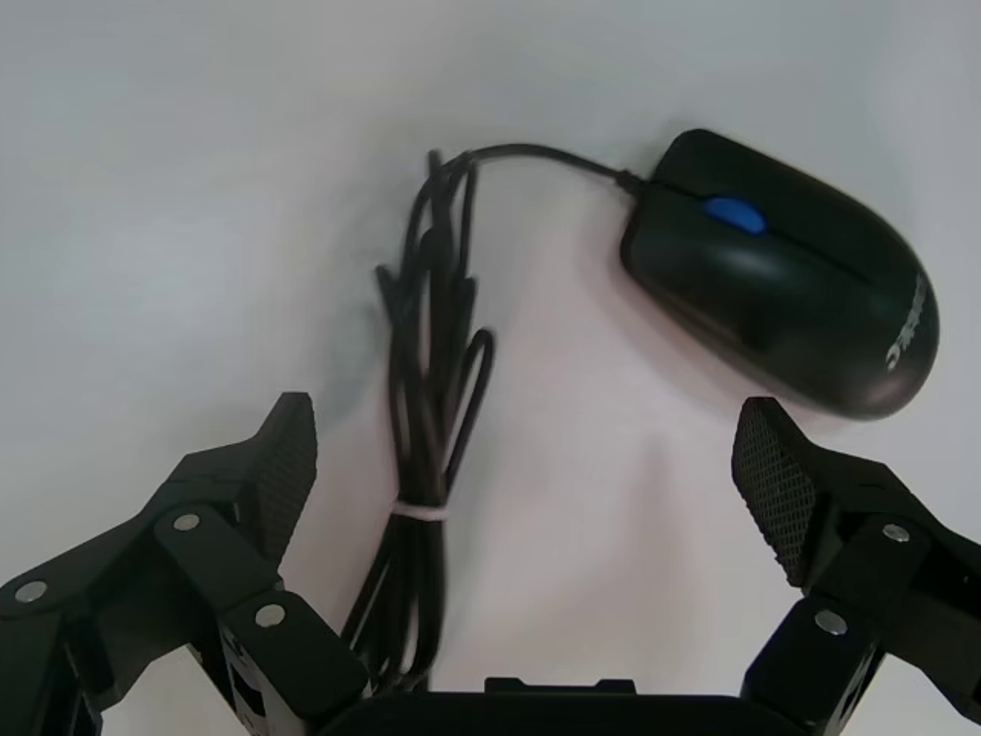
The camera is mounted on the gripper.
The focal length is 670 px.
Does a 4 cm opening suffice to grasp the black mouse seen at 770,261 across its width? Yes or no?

no

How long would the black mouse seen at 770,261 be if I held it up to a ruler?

I'd say 10.1 cm.

